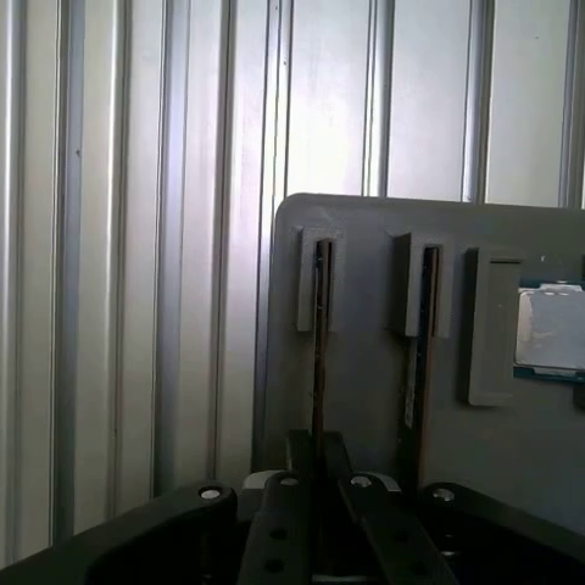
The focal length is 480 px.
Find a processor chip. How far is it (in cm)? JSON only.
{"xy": [564, 344], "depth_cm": 17.4}
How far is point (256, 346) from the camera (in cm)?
18.6
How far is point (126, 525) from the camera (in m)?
0.09
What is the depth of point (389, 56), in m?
0.19
